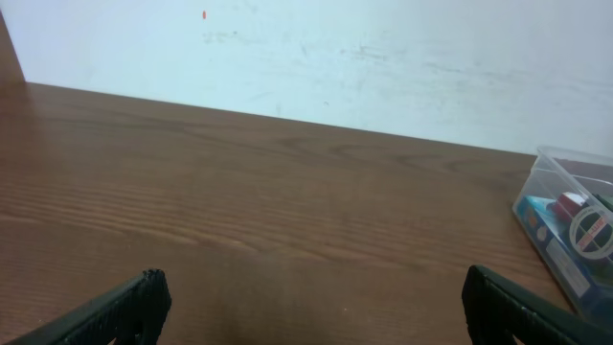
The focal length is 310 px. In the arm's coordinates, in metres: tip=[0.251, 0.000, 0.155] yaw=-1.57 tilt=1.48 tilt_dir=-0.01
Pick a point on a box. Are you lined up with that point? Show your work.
Box: pixel (562, 206)
Going straight down, the gripper lands: below the picture
Offset right in the picture ≈ 0.312 m
Offset up in the picture ≈ 0.223 m
Picture right, in the arm's axes = (cos(yaw), sin(yaw)) = (cos(-1.57), sin(-1.57)) = (0.001, -1.000)
Picture up, in the arm's axes = (-sin(yaw), cos(yaw)) = (1.000, 0.001)
Move = offset right * picture right + offset up * picture up = 0.312 * (0.001, -1.000) + 0.223 * (1.000, 0.001) = (0.223, -0.312) m
Goal = tip + move = (0.251, 0.000) + (0.223, -0.312) = (0.474, -0.312) m
Distance to move = sqrt(0.223^2 + (-0.312)^2) = 0.384 m
Lined up (within 0.02 m)? 0.384 >= 0.02, so no
